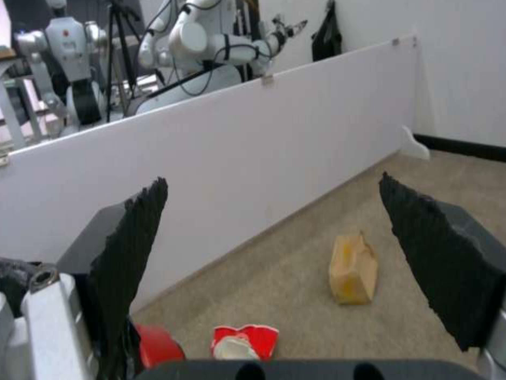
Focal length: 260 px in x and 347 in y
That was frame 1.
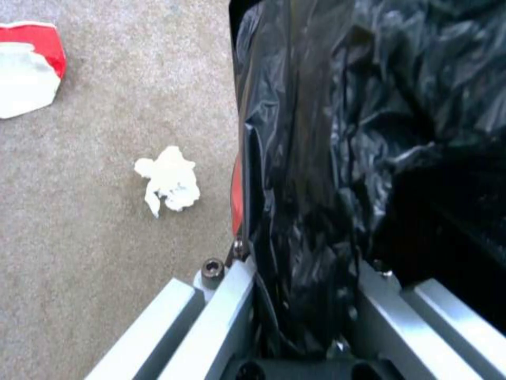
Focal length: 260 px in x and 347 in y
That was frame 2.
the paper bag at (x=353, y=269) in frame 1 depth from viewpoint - 64 cm
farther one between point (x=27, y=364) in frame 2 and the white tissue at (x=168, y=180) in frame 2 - the white tissue at (x=168, y=180) in frame 2
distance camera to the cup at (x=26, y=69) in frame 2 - 34 cm
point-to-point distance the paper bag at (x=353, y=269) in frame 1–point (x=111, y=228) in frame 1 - 64 cm
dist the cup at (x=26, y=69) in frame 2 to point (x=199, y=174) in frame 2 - 25 cm
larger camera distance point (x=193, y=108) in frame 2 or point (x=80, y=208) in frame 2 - point (x=193, y=108) in frame 2
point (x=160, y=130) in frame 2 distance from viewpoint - 43 cm
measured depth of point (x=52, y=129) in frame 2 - 36 cm
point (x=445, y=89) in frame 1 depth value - 117 cm
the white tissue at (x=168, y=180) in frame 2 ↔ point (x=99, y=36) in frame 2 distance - 25 cm
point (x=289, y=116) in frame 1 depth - 90 cm
